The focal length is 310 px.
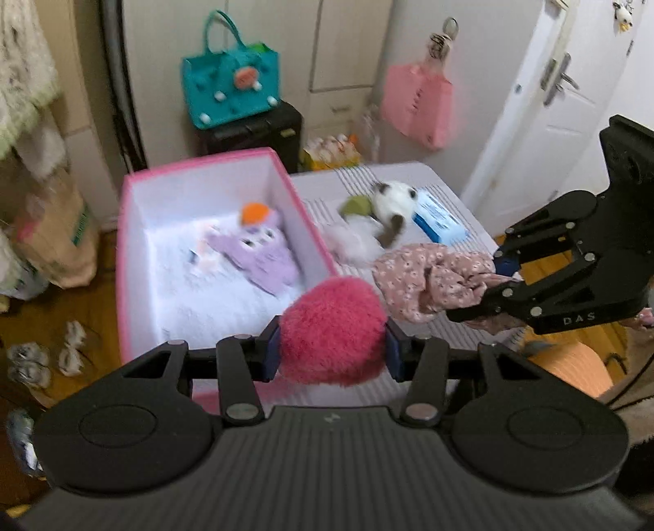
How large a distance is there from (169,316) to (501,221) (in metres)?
1.483

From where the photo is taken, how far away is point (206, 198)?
39.2 cm

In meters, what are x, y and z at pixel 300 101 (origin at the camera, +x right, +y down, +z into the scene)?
(-0.118, -0.612, 1.123)

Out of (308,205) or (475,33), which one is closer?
(308,205)

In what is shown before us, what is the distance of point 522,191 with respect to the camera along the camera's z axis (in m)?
1.189

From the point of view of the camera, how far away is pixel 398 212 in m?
0.426

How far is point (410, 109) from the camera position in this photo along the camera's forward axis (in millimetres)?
1032

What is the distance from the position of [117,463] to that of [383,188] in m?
0.438

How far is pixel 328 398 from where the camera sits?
0.982ft

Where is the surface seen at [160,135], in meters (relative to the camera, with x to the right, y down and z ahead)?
(-0.584, -0.405, 0.880)

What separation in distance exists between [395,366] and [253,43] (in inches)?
42.18

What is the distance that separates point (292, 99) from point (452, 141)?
63.5 centimetres

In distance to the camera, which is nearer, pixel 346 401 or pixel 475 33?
pixel 346 401

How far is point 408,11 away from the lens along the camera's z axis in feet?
2.991

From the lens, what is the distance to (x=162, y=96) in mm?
782

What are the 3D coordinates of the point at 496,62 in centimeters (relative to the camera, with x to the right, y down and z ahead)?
(52.2, -59.7, 71.4)

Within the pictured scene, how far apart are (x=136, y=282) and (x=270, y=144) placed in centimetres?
76.1

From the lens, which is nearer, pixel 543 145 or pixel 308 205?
pixel 308 205

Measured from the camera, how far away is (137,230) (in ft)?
1.073

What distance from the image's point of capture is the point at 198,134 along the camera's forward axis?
84.1 cm

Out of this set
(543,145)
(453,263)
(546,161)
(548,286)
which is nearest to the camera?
(548,286)

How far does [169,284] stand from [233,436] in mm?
351

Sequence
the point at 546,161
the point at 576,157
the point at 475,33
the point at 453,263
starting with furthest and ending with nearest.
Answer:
1. the point at 576,157
2. the point at 546,161
3. the point at 475,33
4. the point at 453,263
